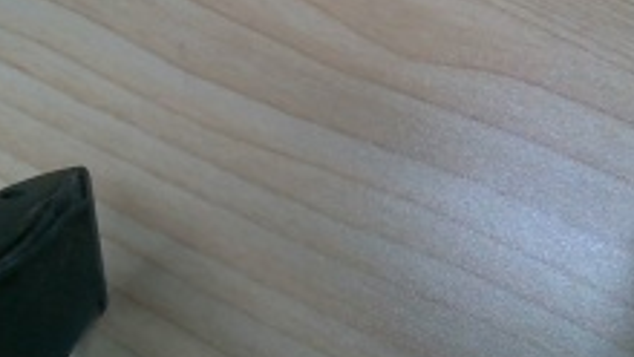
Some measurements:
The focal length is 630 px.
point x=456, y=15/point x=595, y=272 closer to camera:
point x=595, y=272
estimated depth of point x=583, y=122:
110 mm
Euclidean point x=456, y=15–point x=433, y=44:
8 mm
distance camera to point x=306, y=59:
118 mm
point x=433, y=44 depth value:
118 mm
